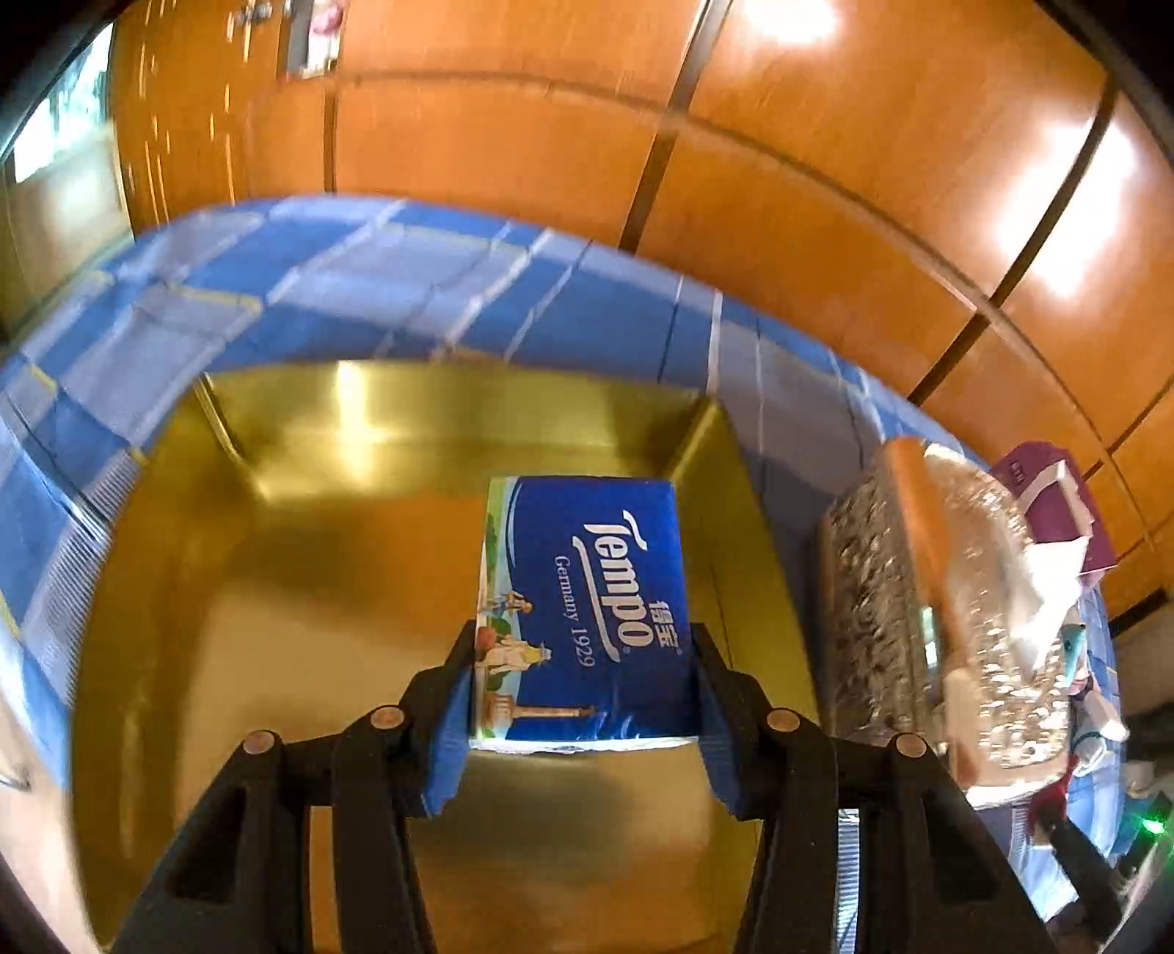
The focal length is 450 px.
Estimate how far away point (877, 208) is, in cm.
28.1
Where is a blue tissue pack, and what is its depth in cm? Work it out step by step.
Location: (587, 602)
Edge pixels: (478, 614), (688, 614)
Size in the image = 688 - 478 = 210 px
Physical size ≈ 5.0 cm
Depth = focal length · physical size / size in the image = 450 · 5.0 / 210 = 10.7 cm
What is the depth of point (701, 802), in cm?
15.3
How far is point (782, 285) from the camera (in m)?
0.386
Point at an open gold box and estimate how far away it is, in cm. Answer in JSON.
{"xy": [294, 585], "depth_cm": 16.8}
